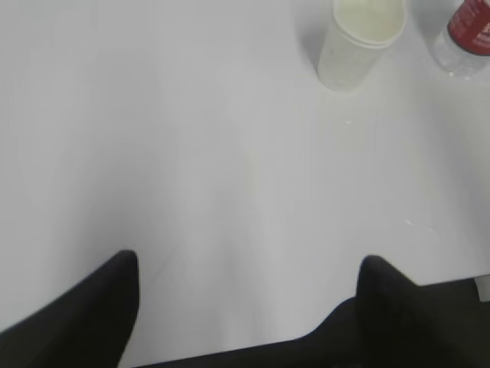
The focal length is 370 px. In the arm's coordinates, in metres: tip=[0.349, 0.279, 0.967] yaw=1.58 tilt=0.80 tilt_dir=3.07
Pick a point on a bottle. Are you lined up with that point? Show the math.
Bottle: pixel (462, 46)
Going straight down, the gripper lands at: (226, 321)
Error right in the picture ≈ 0.239 m
Error up in the picture ≈ 0.275 m
Picture right, in the arm's axes = (cos(yaw), sin(yaw)) = (cos(1.58), sin(1.58)) = (-0.009, 1.000)
Picture up, in the arm's axes = (-sin(yaw), cos(yaw)) = (-1.000, -0.009)
Move = error right × picture right + error up × picture up = 0.239 × (-0.009, 1.000) + 0.275 × (-1.000, -0.009) = (-0.277, 0.237) m
New position = tip + move = (0.349, 0.279) + (-0.277, 0.237) = (0.072, 0.516) m
Distance to move = √((-0.277)² + 0.237²) = 0.365 m
Lined up (within 0.02 m)? 0.365 ≥ 0.02, so no
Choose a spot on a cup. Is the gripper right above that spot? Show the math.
Cup: pixel (364, 27)
Going straight down, the gripper lands at: (226, 321)
Error right in the picture ≈ 0.118 m
Error up in the picture ≈ 0.257 m
Picture right, in the arm's axes = (cos(yaw), sin(yaw)) = (cos(1.58), sin(1.58)) = (-0.009, 1.000)
Picture up, in the arm's axes = (-sin(yaw), cos(yaw)) = (-1.000, -0.009)
Move = error right × picture right + error up × picture up = 0.118 × (-0.009, 1.000) + 0.257 × (-1.000, -0.009) = (-0.258, 0.116) m
New position = tip + move = (0.349, 0.279) + (-0.258, 0.116) = (0.091, 0.395) m
Distance to move = √((-0.258)² + 0.116²) = 0.283 m
Lined up (within 0.02 m)? 0.283 ≥ 0.02, so no
